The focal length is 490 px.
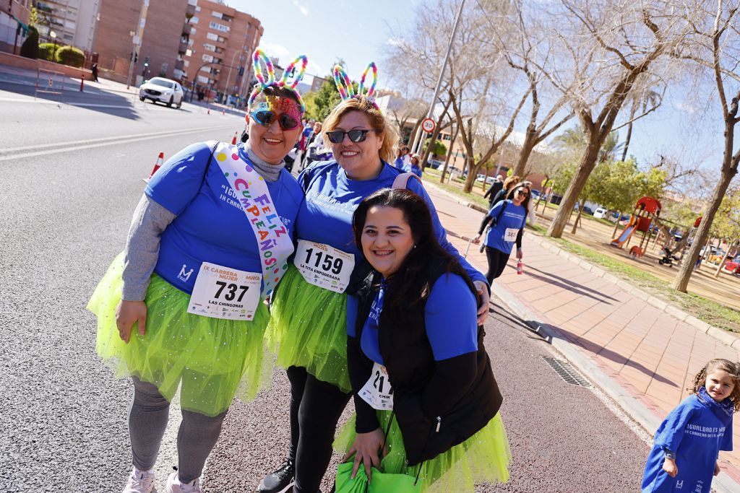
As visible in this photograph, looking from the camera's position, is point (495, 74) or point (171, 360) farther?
point (495, 74)

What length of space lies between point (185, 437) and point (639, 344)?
742 centimetres

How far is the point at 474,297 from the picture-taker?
1.83 metres

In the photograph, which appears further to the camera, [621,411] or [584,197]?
[584,197]

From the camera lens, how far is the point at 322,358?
7.32 feet

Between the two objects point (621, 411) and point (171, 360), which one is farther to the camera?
point (621, 411)

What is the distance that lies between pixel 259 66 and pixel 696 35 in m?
12.5

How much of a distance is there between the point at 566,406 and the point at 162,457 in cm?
373

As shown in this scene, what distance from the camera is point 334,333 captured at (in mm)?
2254

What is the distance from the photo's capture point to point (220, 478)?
2.51 m

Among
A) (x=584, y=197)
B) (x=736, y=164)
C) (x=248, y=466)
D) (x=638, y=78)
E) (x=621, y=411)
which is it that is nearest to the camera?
(x=248, y=466)

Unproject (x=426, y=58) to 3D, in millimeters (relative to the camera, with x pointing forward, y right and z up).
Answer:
(29172, 3356, 11301)

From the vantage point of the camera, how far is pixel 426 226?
188cm

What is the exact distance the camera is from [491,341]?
19.5 feet

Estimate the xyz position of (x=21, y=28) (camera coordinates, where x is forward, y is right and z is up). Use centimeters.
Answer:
(3428, -2455, 1537)

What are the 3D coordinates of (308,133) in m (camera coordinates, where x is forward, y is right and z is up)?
(18.58, -2.33, 4.33)

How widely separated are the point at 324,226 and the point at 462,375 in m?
0.93

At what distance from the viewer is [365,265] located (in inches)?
82.3

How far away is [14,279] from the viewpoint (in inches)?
159

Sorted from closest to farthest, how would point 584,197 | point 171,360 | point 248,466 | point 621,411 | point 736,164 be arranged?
point 171,360 → point 248,466 → point 621,411 → point 736,164 → point 584,197

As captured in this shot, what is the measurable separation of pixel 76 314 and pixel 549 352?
528 cm

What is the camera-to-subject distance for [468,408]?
1839 mm

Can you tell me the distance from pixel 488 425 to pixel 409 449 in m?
0.37
